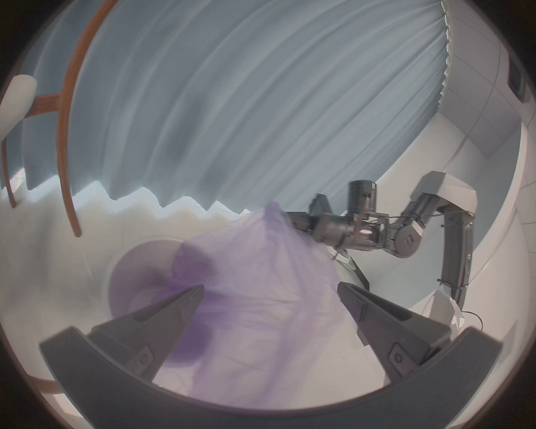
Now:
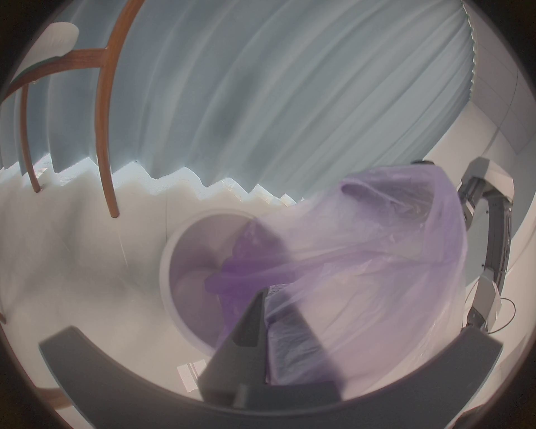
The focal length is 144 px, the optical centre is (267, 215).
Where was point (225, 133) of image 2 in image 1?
[177, 156]
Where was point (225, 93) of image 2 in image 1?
[177, 117]
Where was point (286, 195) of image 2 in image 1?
[246, 210]
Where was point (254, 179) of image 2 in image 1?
[211, 197]
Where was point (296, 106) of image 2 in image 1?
[247, 128]
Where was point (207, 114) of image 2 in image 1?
[161, 137]
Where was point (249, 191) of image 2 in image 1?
[206, 209]
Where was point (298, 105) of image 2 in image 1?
[249, 127]
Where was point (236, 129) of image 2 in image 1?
[186, 153]
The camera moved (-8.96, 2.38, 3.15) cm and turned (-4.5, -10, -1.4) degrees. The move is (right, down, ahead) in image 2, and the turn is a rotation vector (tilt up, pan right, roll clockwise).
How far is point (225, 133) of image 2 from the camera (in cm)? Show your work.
Match in image 1: (177, 156)
Lens distortion: too large to triangulate
Depth ~ 41.9 cm
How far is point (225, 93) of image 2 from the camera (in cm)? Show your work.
Match in image 1: (177, 117)
Lens distortion: too large to triangulate
Depth ~ 35.5 cm
